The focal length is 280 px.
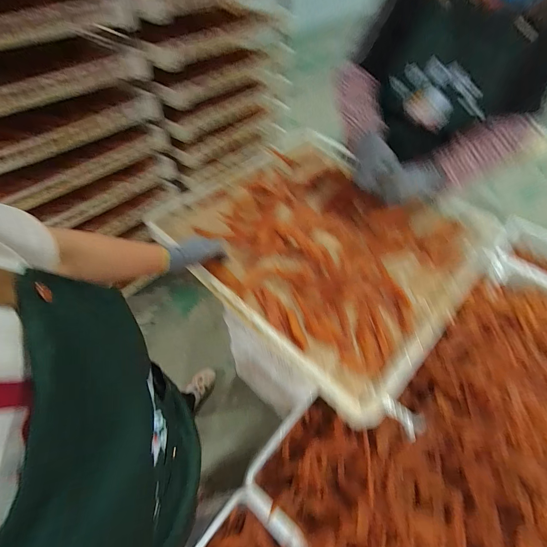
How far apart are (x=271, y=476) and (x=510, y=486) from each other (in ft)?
2.403

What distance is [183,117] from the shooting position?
114.0cm

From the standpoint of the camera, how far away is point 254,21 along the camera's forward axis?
4.198 ft

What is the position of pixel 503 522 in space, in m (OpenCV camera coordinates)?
(0.652, 0.708, 0.764)

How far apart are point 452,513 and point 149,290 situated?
1.567 metres

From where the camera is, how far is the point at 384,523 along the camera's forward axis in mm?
745

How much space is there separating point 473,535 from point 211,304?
1.304m

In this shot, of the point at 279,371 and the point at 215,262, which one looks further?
the point at 279,371

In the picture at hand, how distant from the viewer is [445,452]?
90.4 cm

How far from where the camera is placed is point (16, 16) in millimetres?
667

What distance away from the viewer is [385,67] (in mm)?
749

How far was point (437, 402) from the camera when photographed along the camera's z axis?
39.40 inches

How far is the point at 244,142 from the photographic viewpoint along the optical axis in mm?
1427

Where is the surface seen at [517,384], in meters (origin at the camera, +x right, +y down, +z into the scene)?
(0.838, 0.385, 0.949)

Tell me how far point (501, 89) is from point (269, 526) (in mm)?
1325

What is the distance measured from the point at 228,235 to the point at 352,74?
1.771ft

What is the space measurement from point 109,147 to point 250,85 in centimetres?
75.2

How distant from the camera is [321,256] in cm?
69.9

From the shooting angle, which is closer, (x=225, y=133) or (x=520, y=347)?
(x=520, y=347)

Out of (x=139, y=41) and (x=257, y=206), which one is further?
(x=139, y=41)

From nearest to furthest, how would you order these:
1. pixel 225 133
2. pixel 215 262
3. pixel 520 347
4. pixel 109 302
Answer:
1. pixel 109 302
2. pixel 215 262
3. pixel 520 347
4. pixel 225 133

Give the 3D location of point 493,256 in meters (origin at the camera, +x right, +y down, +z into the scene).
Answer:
(1.093, -0.080, 1.405)

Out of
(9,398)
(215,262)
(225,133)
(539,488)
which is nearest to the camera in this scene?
(9,398)
